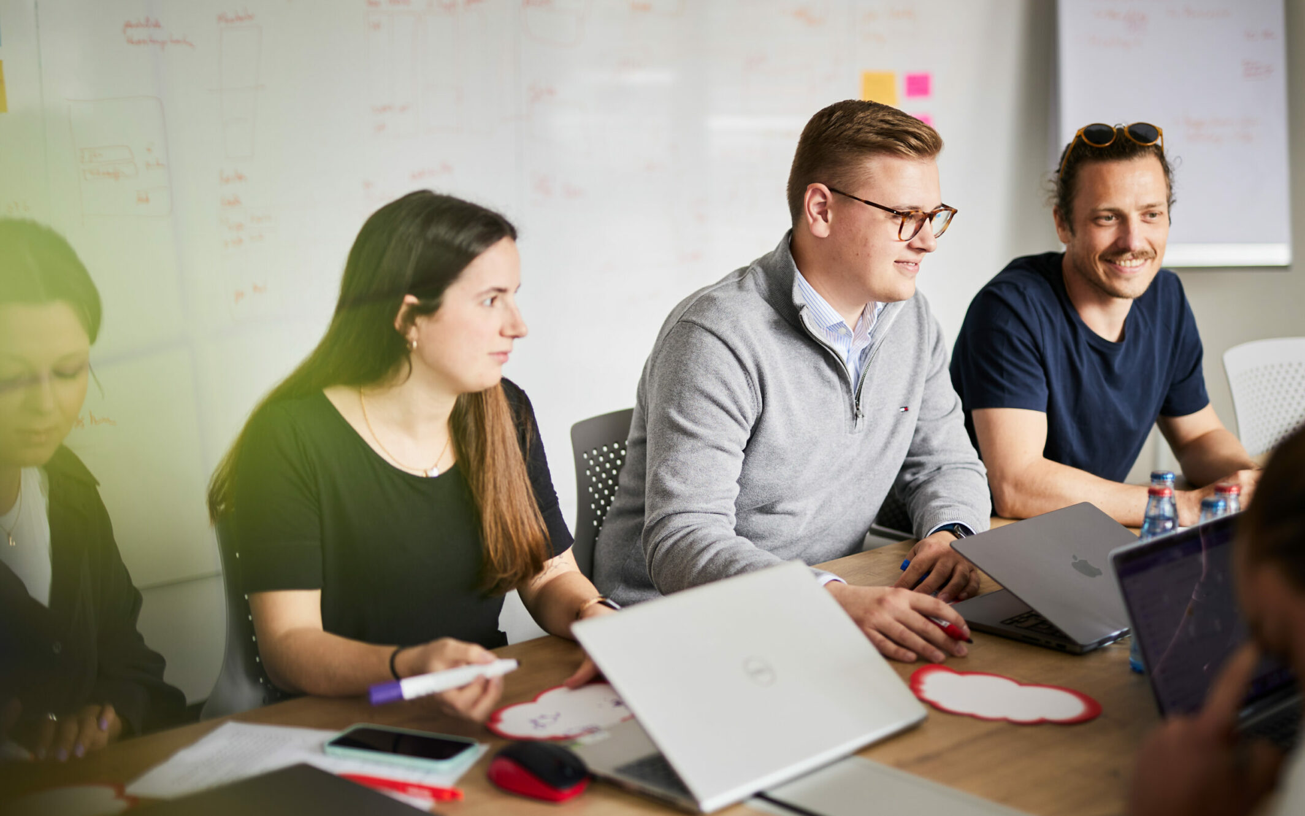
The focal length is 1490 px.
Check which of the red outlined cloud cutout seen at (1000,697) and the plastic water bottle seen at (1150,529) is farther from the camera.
plastic water bottle
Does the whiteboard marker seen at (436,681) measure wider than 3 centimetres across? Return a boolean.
False
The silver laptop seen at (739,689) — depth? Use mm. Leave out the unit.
1270
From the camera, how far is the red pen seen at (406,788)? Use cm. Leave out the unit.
125.7
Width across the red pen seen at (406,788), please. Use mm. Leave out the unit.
10
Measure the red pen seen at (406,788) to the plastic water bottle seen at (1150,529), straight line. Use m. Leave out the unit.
0.867
